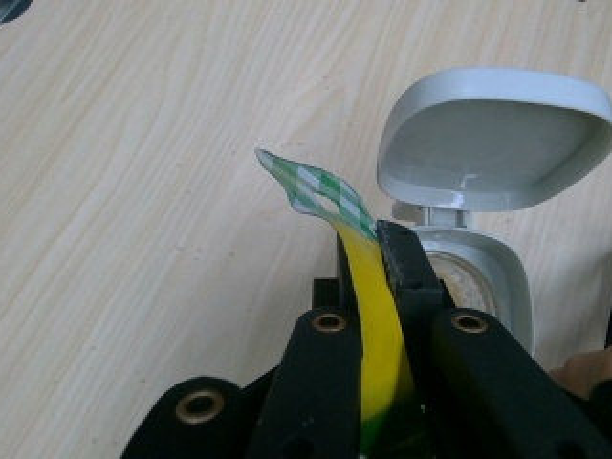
In camera coordinates, the small white container at x=465, y=278 has a depth of 20 centimeters.
The camera is separated from the spot at pixel x=238, y=266 by 28 centimeters.
Between the spot at pixel x=266, y=289 and the spot at pixel x=182, y=25, the nearer to the camera turns out to be the spot at pixel x=266, y=289.
A string stretched from the small white container at x=465, y=278 to the spot at pixel x=33, y=98 would measure 33 centimeters.
